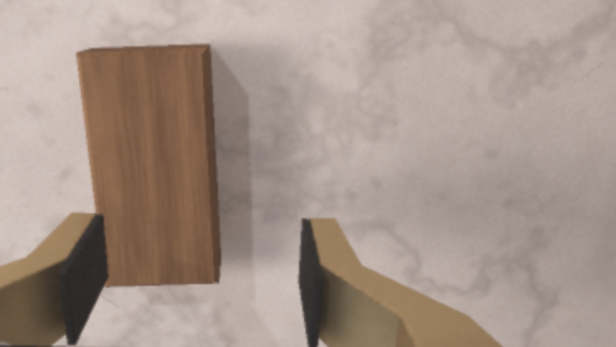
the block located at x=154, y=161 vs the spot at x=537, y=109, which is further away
The spot at x=537, y=109.
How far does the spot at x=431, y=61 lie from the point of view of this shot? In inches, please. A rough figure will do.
6 in.
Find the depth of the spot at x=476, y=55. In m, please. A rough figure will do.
0.15 m.
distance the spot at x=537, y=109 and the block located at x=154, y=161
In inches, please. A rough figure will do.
5 in.
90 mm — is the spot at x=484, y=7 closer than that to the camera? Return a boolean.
False
